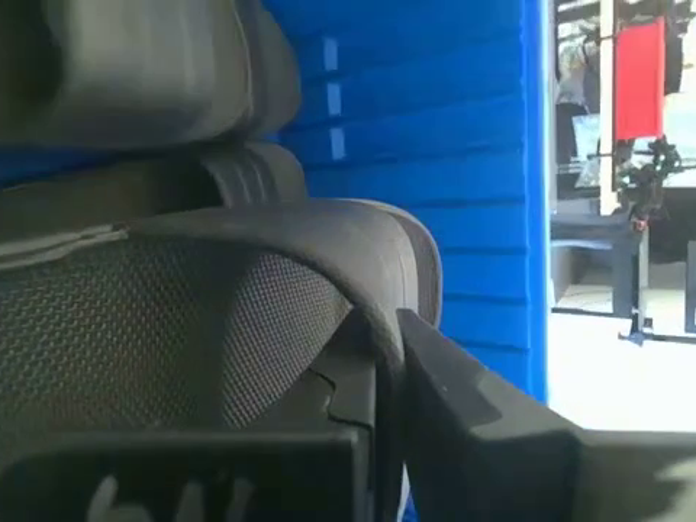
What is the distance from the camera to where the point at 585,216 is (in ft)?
9.872

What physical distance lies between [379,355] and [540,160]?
0.233 metres

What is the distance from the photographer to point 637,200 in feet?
9.440

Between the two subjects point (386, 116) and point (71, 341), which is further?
point (386, 116)

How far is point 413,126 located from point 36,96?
0.746 feet

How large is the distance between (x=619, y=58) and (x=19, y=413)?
3.041m

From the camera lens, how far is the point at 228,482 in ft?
0.112

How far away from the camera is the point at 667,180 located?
9.613 ft

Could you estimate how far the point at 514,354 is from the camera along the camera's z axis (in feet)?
1.002

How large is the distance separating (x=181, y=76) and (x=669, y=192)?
3413 mm

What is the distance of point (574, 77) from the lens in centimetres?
278.2

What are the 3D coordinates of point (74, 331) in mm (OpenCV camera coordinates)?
(-59, 15, 98)

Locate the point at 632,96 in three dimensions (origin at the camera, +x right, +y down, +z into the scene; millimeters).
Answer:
(1509, -873, 2535)

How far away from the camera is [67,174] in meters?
0.197

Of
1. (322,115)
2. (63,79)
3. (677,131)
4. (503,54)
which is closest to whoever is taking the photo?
(63,79)

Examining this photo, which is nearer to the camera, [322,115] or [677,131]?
[322,115]

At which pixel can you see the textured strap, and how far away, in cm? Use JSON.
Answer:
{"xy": [197, 319], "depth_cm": 11.3}

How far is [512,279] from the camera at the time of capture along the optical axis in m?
0.296
